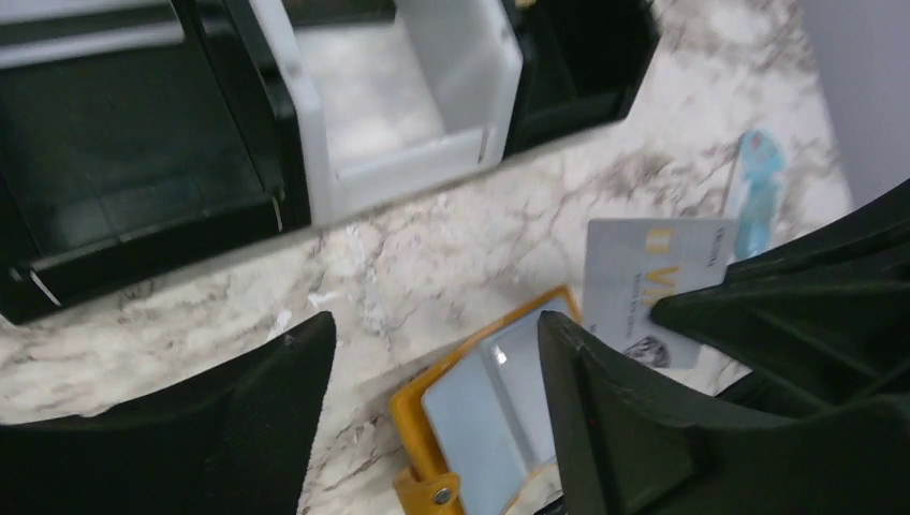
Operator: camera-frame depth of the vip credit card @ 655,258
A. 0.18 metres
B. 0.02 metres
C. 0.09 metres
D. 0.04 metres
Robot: A. 0.18 metres
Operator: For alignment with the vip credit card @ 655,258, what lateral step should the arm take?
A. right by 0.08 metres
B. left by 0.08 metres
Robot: A. right by 0.08 metres
